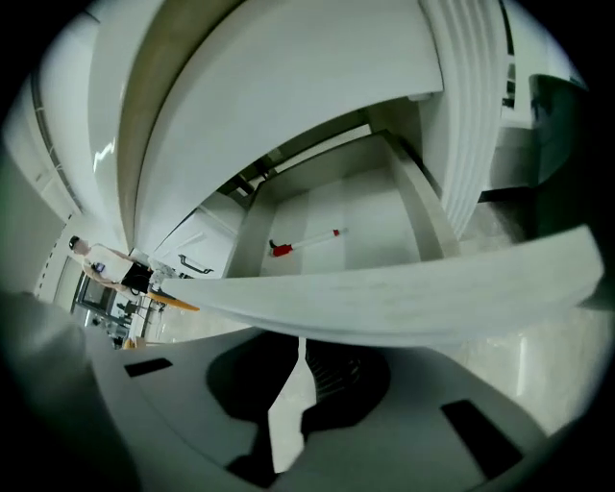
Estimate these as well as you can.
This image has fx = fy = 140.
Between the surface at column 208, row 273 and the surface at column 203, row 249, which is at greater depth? The surface at column 208, row 273
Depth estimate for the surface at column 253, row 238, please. About 24.0 centimeters
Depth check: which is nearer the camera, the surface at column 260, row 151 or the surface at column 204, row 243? The surface at column 260, row 151
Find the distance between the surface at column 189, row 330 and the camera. About 116.4 centimeters
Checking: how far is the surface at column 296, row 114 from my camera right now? About 7.1 centimeters
